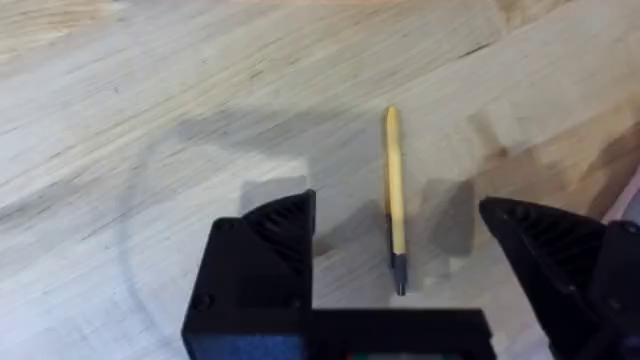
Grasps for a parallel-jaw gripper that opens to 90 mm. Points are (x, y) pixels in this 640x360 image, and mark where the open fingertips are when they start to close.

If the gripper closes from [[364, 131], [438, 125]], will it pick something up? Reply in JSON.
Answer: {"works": false, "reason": "off_balance"}

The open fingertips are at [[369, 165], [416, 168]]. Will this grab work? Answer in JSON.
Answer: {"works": true}

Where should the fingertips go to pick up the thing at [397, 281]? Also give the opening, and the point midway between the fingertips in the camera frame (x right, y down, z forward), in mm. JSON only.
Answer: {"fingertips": [[357, 197], [431, 190]], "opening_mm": 60, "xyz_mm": [61, 8, 286]}

